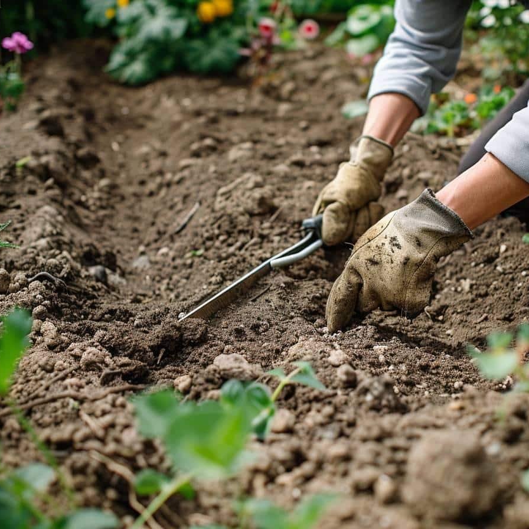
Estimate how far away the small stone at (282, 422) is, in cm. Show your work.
Edges: (271, 420), (295, 420)
True size ≈ 4.6 cm
Apparent size = 295 - 271 = 24 px
Focal length ≈ 630 px
Depth = focal length * true size / apparent size = 630 * 4.6 / 24 = 120.8 cm
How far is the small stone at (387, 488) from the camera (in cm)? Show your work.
Edges: (385, 474), (385, 503)
True size ≈ 4.4 cm
Apparent size = 503 - 474 = 29 px
Depth = focal length * true size / apparent size = 630 * 4.4 / 29 = 95.6 cm
